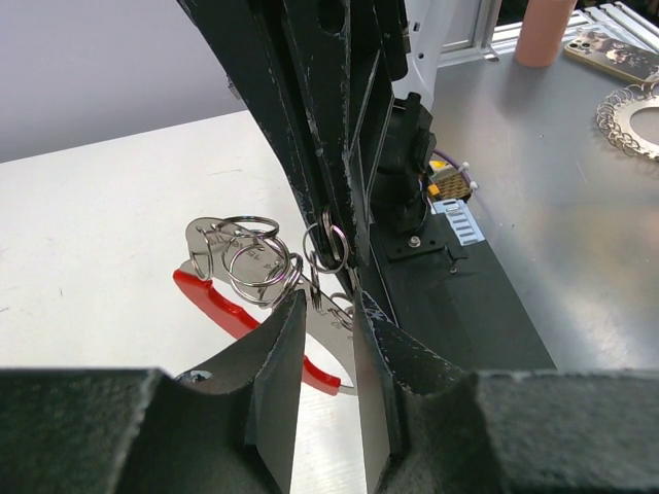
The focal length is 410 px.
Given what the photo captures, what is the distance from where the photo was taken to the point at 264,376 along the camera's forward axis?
0.243 ft

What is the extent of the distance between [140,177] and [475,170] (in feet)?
1.540

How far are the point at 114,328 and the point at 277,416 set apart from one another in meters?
0.430

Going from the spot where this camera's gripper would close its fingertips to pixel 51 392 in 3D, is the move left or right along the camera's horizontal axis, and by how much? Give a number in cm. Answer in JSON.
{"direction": "left", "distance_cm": 2.1}

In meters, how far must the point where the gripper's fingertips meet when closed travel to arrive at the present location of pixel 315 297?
0.013

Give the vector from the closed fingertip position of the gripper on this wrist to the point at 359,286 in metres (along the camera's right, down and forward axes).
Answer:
(0.012, -0.004, 0.006)

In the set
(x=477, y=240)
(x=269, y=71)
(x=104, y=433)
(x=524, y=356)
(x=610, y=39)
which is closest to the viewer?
(x=104, y=433)

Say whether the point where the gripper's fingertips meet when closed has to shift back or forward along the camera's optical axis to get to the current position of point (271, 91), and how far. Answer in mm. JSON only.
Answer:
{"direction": "back", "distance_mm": 20}

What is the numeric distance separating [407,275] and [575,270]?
0.185m

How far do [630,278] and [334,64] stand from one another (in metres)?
0.455

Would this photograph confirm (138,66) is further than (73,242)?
Yes

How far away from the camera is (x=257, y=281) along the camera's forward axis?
0.522 ft

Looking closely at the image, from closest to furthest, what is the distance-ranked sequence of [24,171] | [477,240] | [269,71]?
[269,71]
[477,240]
[24,171]

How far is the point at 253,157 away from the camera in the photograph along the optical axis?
1.914ft

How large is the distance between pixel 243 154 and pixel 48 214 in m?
0.280

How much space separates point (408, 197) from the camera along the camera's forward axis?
1.568ft

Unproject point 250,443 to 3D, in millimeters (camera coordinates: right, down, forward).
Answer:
(-12, 28, 60)

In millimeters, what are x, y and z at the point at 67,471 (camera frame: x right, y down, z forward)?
(-19, 16, 29)

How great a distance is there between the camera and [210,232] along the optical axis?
151mm

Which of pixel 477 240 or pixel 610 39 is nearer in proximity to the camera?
pixel 477 240

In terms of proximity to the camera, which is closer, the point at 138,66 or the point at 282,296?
the point at 282,296

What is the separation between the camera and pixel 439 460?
4.8 cm

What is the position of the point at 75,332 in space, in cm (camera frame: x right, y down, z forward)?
(-28.6, 8.9, 44.7)

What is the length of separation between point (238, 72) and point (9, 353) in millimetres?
477

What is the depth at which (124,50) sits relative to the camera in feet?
1.938

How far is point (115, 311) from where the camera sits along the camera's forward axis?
45.8cm

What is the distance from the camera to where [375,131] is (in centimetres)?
16.5
